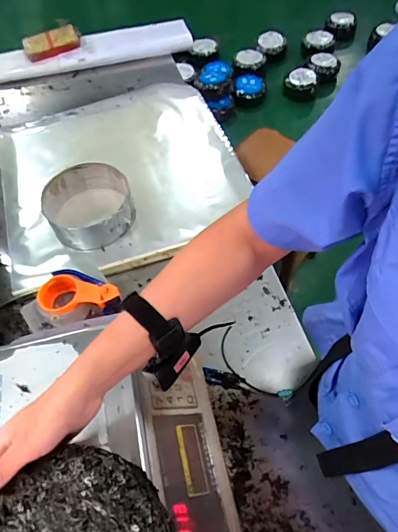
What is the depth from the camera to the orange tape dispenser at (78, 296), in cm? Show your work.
Opposite edges: (37, 304), (117, 287)
Physical span parallel to the image plane ≈ 15.9 cm
Span in the image = √((117 - 37)² + (304 - 287)²) = 82 px
Focal length ≈ 400 px
Distance = focal length × physical span / span in the image = 400 × 15.9 / 82 = 77.6 cm
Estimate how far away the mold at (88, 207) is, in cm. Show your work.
Opposite edges: (41, 207), (135, 207)
Physical span parallel to the image plane ≈ 22.5 cm
Span in the image = 135 - 41 = 94 px
Distance = focal length × physical span / span in the image = 400 × 22.5 / 94 = 95.7 cm
